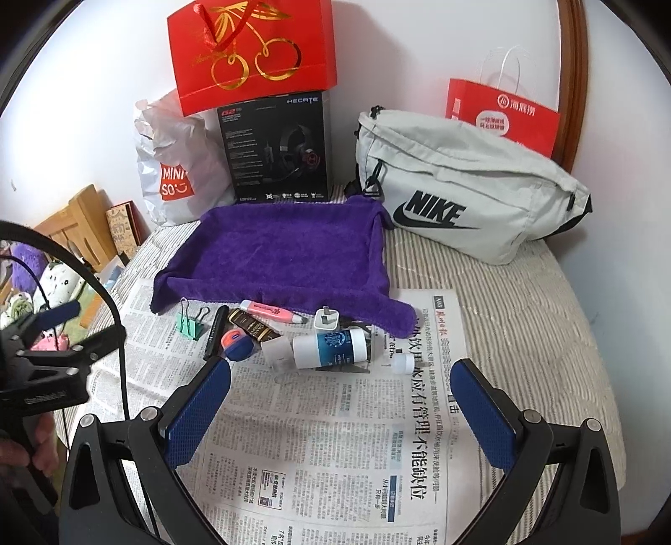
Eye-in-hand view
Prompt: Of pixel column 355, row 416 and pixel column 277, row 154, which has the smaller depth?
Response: Pixel column 355, row 416.

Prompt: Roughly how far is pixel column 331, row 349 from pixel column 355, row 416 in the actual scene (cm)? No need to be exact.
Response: 7 cm.

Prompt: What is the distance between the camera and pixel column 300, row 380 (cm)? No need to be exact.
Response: 26 cm.

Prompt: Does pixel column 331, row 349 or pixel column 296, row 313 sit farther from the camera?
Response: Pixel column 296, row 313.

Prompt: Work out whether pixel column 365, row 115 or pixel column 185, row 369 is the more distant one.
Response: Pixel column 365, row 115.

